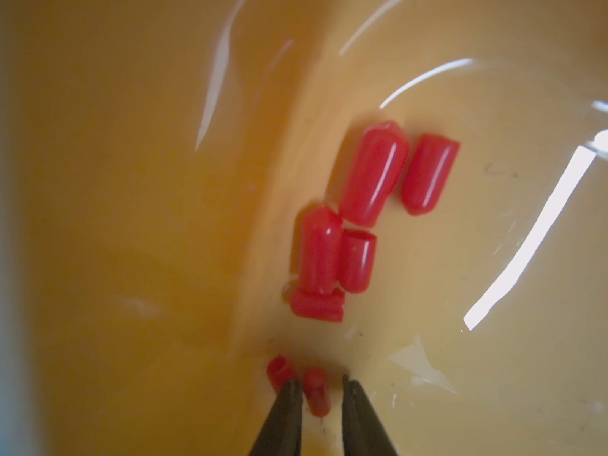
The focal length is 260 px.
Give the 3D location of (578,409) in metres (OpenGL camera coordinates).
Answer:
(0.093, -0.057, -0.080)

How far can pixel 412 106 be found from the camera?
2.56 inches

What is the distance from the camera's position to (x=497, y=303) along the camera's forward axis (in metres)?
0.074

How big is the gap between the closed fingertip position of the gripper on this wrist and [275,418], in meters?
0.026

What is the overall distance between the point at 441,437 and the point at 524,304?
5.9 cm

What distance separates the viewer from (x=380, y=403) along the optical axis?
3.66 inches

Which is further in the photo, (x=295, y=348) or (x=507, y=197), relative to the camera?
(x=295, y=348)

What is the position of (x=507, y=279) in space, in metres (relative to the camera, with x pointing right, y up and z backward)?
(0.060, -0.014, -0.072)

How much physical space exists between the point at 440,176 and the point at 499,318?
1.84 inches

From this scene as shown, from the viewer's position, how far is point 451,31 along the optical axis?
60 mm

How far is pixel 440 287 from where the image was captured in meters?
0.076

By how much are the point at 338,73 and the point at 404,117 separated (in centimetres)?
2.0

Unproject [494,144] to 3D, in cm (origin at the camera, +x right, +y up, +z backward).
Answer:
(4.9, 2.0, -6.4)

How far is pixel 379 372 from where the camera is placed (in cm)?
8.9

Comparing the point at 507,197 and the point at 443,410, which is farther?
the point at 443,410

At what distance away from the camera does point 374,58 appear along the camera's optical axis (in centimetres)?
6.3

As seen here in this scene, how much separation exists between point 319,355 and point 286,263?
1.41 inches

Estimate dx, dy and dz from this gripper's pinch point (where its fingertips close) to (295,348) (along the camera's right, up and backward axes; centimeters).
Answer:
(-0.7, 1.3, 0.0)

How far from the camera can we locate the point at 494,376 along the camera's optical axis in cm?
8.1

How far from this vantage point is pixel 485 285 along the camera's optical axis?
74 millimetres

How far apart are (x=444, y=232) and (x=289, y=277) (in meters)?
0.049

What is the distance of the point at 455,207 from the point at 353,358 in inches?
2.29

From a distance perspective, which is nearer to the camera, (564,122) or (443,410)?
(564,122)
